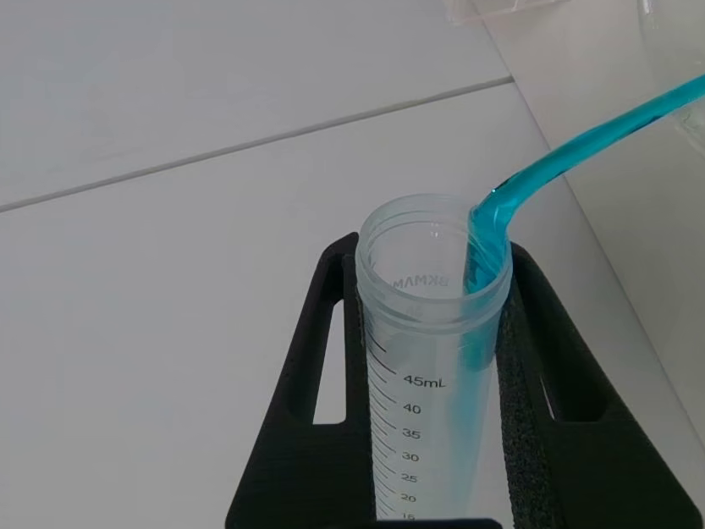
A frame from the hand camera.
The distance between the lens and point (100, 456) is 32.5 cm.
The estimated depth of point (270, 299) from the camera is 35.6 cm.
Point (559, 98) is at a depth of 36.5 cm.
